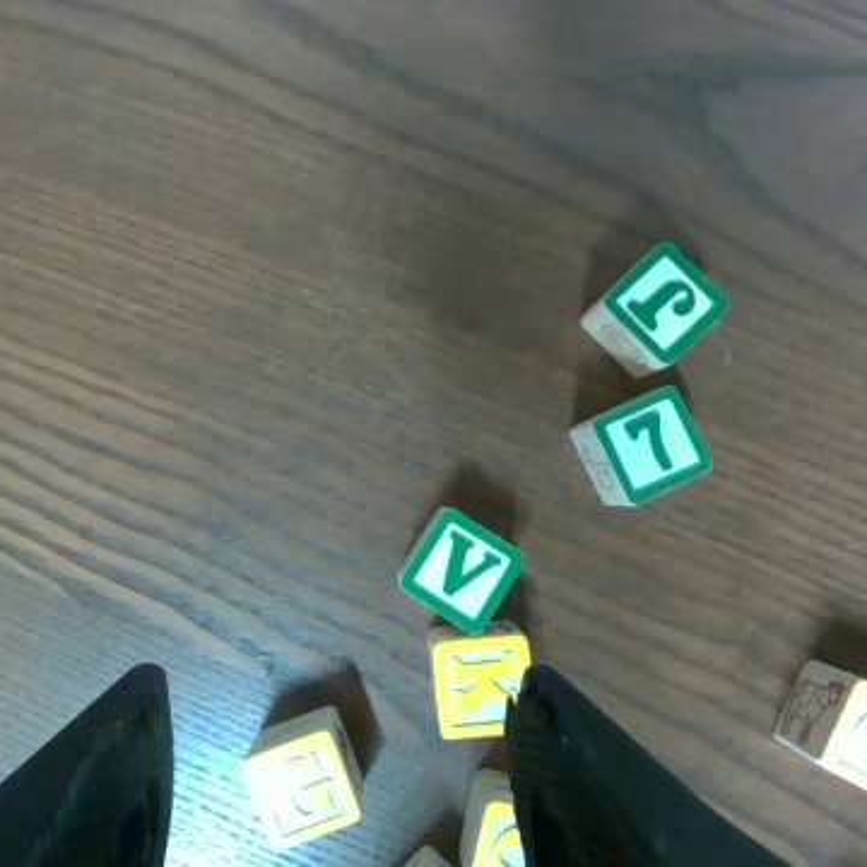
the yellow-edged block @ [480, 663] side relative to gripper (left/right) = right
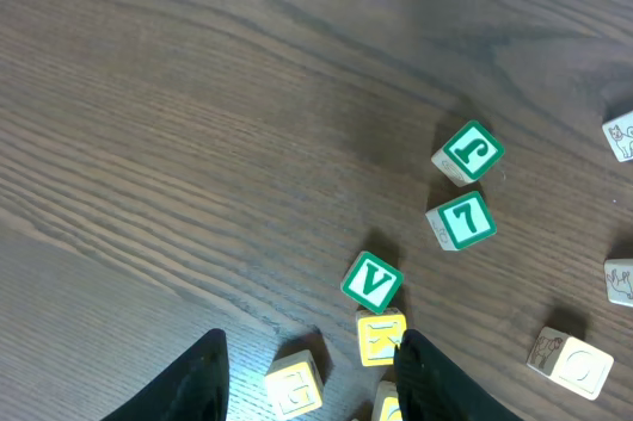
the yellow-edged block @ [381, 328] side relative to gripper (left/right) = right
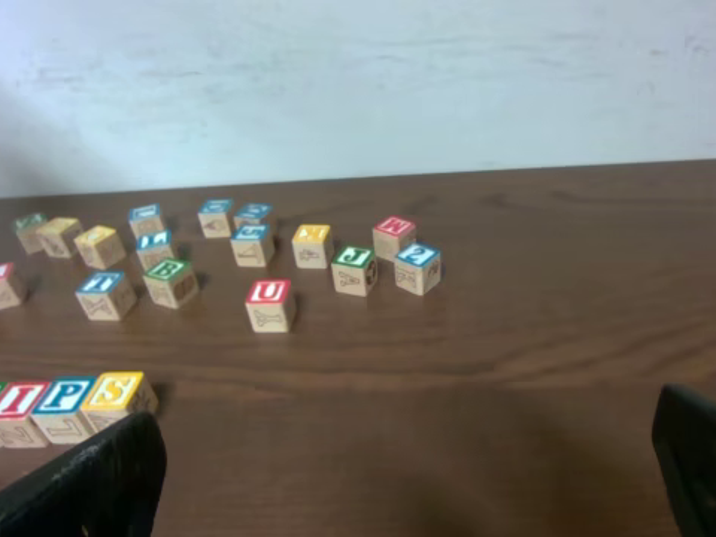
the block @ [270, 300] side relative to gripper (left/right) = left
